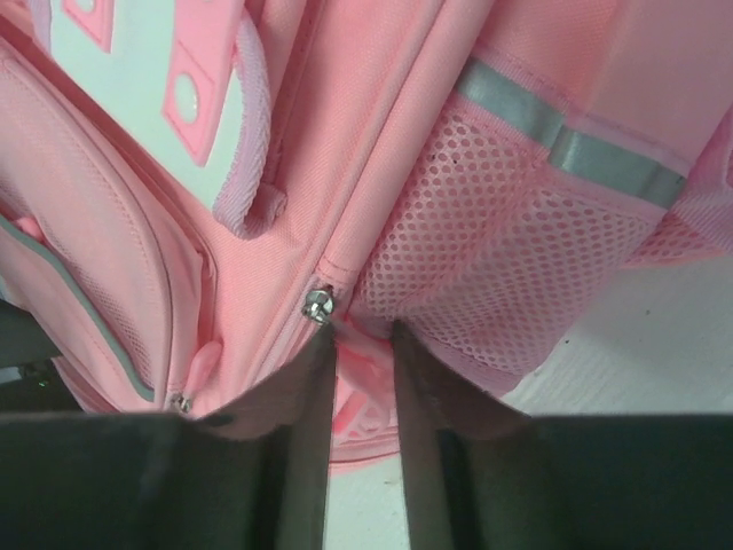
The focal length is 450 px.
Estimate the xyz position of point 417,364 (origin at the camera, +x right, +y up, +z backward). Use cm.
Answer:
(1.3, -2.3, -10.3)

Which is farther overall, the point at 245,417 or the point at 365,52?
the point at 365,52

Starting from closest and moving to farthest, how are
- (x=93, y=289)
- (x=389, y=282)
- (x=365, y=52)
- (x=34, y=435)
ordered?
(x=34, y=435) < (x=365, y=52) < (x=389, y=282) < (x=93, y=289)

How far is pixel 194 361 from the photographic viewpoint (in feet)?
0.643

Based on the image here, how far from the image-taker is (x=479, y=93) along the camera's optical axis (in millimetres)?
118

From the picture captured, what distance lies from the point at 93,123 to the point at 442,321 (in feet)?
0.506

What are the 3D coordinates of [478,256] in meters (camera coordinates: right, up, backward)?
(0.035, 0.003, -0.135)

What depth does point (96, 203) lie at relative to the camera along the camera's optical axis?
0.178 m

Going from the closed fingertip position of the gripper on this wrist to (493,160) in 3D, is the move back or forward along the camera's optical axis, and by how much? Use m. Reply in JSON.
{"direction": "back", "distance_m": 0.026}

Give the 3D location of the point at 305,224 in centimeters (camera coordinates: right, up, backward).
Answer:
(-1.9, 1.4, -14.7)

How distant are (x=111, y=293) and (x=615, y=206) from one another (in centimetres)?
20.9

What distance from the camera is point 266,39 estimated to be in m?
0.118

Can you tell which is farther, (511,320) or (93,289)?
(93,289)

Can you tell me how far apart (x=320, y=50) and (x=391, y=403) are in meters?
0.121

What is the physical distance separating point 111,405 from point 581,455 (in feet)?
0.923

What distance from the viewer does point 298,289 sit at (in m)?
0.156

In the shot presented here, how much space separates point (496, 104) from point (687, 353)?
12.9 centimetres

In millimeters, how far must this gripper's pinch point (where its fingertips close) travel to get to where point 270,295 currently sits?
37

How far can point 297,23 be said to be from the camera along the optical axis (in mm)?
118

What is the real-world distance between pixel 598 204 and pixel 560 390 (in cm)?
10.8

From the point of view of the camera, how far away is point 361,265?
146 mm

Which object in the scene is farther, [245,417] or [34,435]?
[245,417]

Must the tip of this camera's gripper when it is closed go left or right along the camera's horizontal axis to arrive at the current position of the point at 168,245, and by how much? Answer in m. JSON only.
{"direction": "left", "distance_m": 0.071}

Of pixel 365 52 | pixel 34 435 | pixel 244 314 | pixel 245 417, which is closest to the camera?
pixel 34 435

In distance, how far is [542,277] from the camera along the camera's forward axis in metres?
0.135

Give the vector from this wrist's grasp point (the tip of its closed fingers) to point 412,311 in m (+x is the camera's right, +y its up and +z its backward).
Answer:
(0.018, 0.002, 0.000)

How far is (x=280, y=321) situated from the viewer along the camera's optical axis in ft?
0.546
